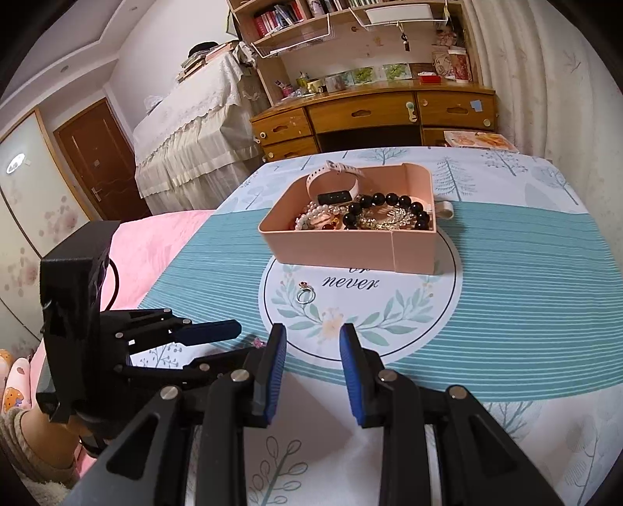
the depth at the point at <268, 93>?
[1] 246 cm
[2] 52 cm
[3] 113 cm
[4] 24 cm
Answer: 3
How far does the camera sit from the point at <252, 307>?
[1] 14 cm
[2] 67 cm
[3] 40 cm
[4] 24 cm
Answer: 4
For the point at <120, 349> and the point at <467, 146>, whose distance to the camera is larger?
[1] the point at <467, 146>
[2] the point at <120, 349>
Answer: 1
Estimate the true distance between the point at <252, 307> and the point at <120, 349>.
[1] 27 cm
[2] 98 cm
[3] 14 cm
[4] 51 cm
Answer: 3
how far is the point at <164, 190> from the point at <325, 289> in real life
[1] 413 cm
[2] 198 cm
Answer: 2
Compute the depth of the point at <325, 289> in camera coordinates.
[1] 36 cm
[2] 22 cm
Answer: 2
